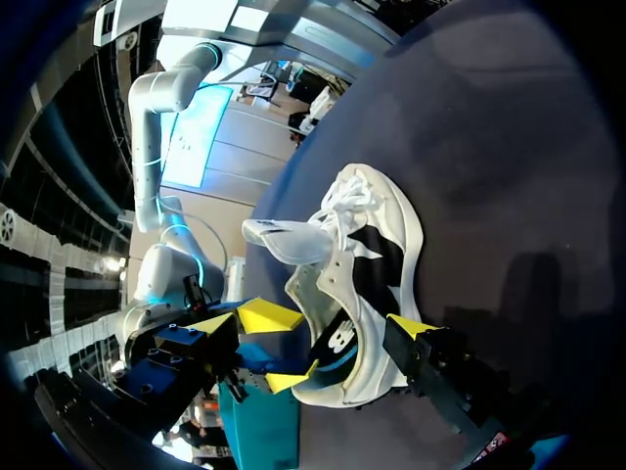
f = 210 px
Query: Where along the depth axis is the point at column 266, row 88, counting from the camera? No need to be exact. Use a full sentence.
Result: The estimated depth of the point at column 266, row 88 from the camera is 2.4 metres.
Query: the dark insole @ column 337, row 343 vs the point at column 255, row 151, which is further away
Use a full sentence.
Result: From the camera's viewpoint, the farther of the dark insole @ column 337, row 343 and the point at column 255, row 151 is the point at column 255, row 151.
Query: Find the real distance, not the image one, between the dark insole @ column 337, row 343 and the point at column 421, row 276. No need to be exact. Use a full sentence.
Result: A straight line from the dark insole @ column 337, row 343 to the point at column 421, row 276 would be 0.1 metres long.
